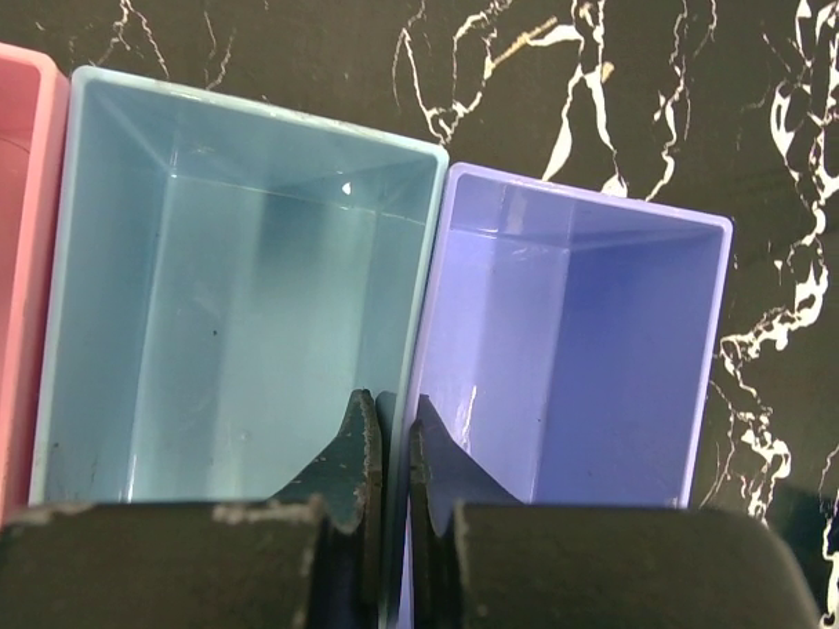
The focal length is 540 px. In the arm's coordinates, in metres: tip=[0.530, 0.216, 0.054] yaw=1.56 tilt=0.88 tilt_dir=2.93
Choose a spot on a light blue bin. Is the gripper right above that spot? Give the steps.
Light blue bin: at (246, 240)
Going straight down, the gripper lands at: (371, 391)
Error right in the picture: about -0.041 m
Error up in the picture: about 0.051 m
Picture right, in the arm's axes = (cos(yaw), sin(yaw)) = (cos(1.56), sin(1.56)) = (0.011, 1.000)
Picture up, in the arm's axes = (-sin(yaw), cos(yaw)) = (-1.000, 0.011)
Move = error right * picture right + error up * picture up = -0.041 * (0.011, 1.000) + 0.051 * (-1.000, 0.011) = (-0.051, -0.040) m
New position = tip + move = (0.530, 0.216) + (-0.051, -0.040) = (0.479, 0.176) m
Length of the move = sqrt((-0.051)^2 + (-0.040)^2) = 0.065 m
Lined up (within 0.02 m)? 0.065 >= 0.02, so no
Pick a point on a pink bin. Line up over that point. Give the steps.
Pink bin: at (15, 111)
Going straight down, the gripper lands at: (371, 391)
Error right in the picture: about -0.098 m
Error up in the picture: about 0.080 m
Picture right, in the arm's axes = (cos(yaw), sin(yaw)) = (cos(1.56), sin(1.56)) = (0.011, 1.000)
Picture up, in the arm's axes = (-sin(yaw), cos(yaw)) = (-1.000, 0.011)
Move = error right * picture right + error up * picture up = -0.098 * (0.011, 1.000) + 0.080 * (-1.000, 0.011) = (-0.081, -0.097) m
New position = tip + move = (0.530, 0.216) + (-0.081, -0.097) = (0.449, 0.119) m
Length of the move = sqrt((-0.081)^2 + (-0.097)^2) = 0.126 m
Lined up before the move (within 0.02 m)? 0.126 >= 0.02, so no
